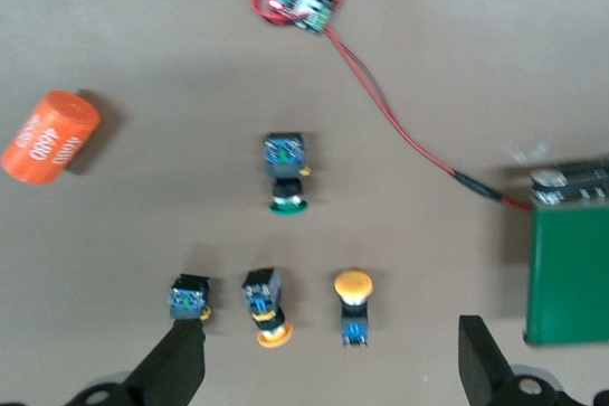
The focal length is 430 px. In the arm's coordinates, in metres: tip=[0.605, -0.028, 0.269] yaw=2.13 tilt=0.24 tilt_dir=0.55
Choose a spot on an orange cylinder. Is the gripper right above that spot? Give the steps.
Orange cylinder: pixel (63, 121)
Where the gripper would land: (350, 134)
Offset right in the picture ~ -0.251 m
Offset up in the picture ~ 0.029 m
Picture right, in the arm's axes = (cos(yaw), sin(yaw)) = (cos(2.13), sin(2.13)) = (-0.531, 0.848)
Picture up, in the arm's axes = (-sin(yaw), cos(yaw)) = (-0.848, -0.531)
Move = offset right * picture right + offset up * picture up = -0.251 * (-0.531, 0.848) + 0.029 * (-0.848, -0.531) = (0.109, -0.228) m
Goal = tip + move = (0.605, -0.028) + (0.109, -0.228) = (0.714, -0.256) m
Distance to move = sqrt(0.109**2 + (-0.228)**2) = 0.253 m
Lined up (within 0.02 m)? 0.253 >= 0.02, so no
